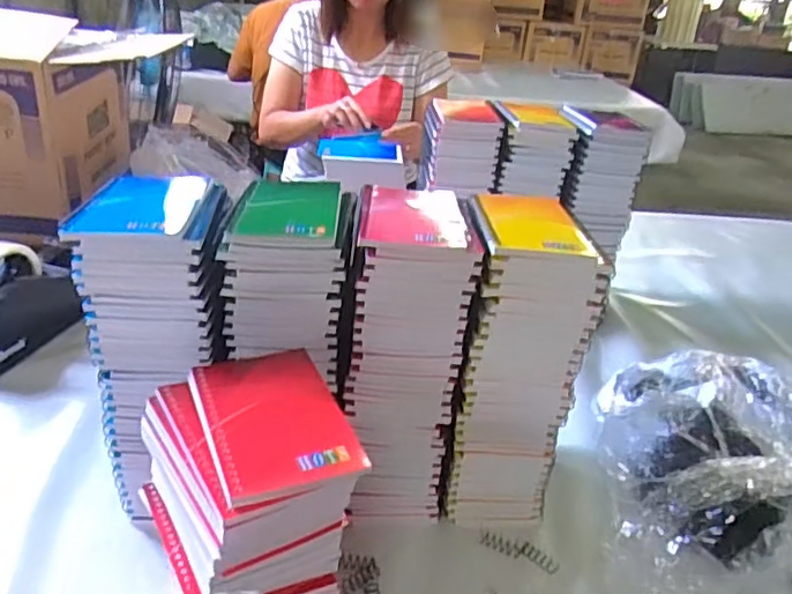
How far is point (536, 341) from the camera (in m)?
0.542
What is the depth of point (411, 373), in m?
0.536
